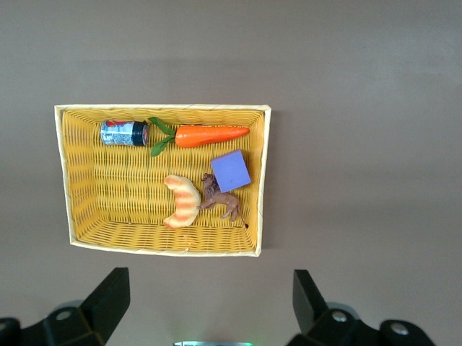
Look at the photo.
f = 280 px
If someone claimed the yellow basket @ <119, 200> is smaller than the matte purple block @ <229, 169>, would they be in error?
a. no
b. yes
b.

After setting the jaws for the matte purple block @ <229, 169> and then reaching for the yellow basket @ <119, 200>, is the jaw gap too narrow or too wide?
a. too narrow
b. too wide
a.

